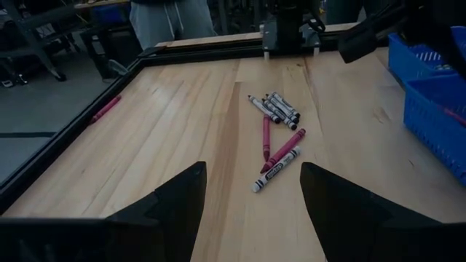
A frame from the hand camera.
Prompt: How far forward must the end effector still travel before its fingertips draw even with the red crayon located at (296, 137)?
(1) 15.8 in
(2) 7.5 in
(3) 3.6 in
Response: (2)

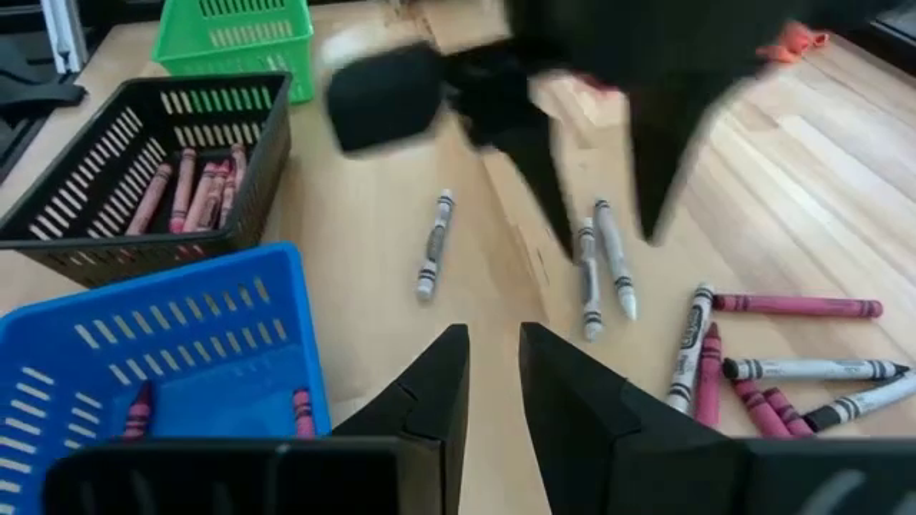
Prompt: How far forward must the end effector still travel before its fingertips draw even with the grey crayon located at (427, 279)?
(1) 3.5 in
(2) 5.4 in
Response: (2)

